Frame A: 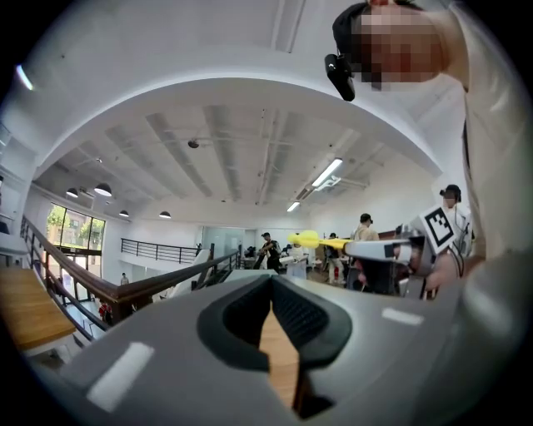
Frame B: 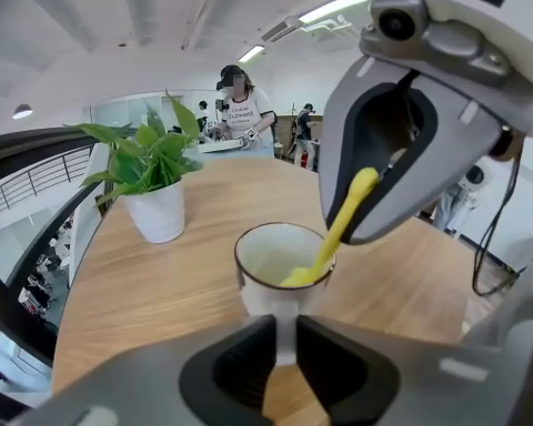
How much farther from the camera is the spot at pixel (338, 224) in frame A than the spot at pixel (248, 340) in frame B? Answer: 4.16 m.
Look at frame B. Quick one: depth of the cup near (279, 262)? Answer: ~0.15 m.
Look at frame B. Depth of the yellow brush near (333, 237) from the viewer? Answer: ~0.09 m.
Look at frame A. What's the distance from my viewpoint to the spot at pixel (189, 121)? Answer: ~2.05 m.
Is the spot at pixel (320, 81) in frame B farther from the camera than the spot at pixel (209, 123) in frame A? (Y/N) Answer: Y.
